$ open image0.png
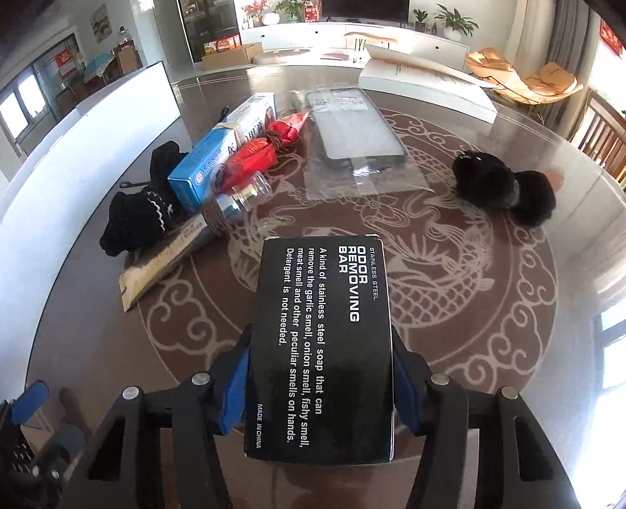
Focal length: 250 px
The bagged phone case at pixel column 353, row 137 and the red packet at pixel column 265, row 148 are 8 cm apart.
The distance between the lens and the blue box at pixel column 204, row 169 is 16 cm.
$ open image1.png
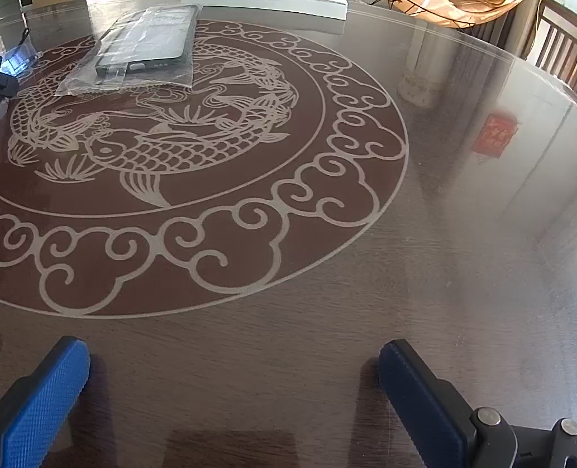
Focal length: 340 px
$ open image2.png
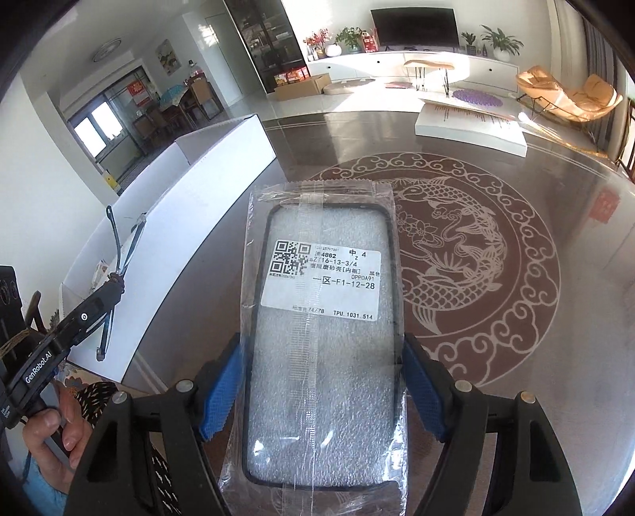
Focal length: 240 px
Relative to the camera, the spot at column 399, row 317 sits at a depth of 11 cm.
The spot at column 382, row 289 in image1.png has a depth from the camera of 14 cm.
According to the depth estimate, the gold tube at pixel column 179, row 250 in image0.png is 15 cm from the camera.
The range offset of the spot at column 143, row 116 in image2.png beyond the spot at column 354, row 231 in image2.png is 303 cm.
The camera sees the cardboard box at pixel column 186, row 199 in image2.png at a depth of 30 cm.
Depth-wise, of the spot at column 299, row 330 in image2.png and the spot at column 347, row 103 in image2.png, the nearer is the spot at column 299, row 330 in image2.png.
